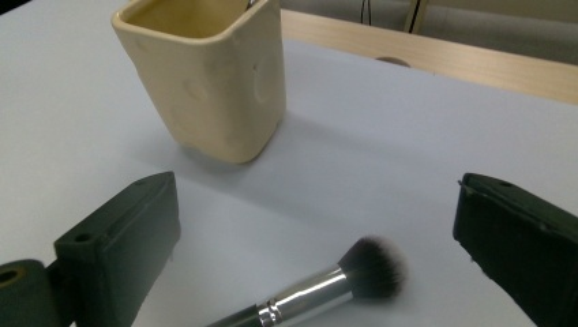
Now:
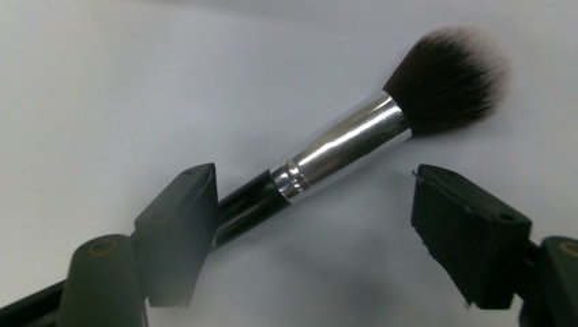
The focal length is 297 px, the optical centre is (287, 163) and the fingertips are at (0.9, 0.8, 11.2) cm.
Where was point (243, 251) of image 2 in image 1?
out of view
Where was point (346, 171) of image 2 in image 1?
[308, 315]
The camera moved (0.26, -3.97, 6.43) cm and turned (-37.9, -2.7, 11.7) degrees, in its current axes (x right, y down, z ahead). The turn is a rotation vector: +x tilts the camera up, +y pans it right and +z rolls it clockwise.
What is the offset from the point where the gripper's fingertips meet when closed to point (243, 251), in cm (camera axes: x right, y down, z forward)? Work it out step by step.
Same point in image 1: out of view, so can't triangulate
Depth by eye ≈ 13.2 cm
Right of the camera = (x − centre x) × depth / focal length = (243 − 287) × 13.2 / 297 = -2.0 cm
Down from the camera = (y − centre y) × depth / focal length = (251 − 163) × 13.2 / 297 = 3.9 cm
Offset = (right, down, depth) − fingertips = (-2.0, 3.9, 13.2) − (0.9, 0.8, 11.2) = (-2.9, 3.1, 2.0) cm
Between the fingers? no
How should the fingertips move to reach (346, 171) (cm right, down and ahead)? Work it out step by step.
Same point in image 1: (308, 315)
Lens distortion: small
With the camera's turn undone = (308, 315) rotated by (37.9, 2.7, -11.7) degrees = (328, 100)
Disparity in y = 100 − 171 = -71 px
Pixels from centre = 100 − 163 = -63 px
Depth = (focal length × move down − pixels from centre × move ahead) / disparity = (297 × (-3.97) − (-63) × 6.43) / (-71) = (-1179.09 − (-405.09)) / (-71) = -774 / (-71) = 10.9 cm
Right of the camera = (x − centre x) × depth / focal length = (346 − 287) × 10.9 / 297 = 2.2 cm
Down from the camera = (y − centre y) × depth / focal length = (171 − 163) × 10.9 / 297 = 0.3 cm
Offset = (right, down, depth) − fingertips = (2.2, 0.3, 10.9) − (0.9, 0.8, 11.2) = (1.3, -0.5, -0.3) cm
Between the fingers? yes
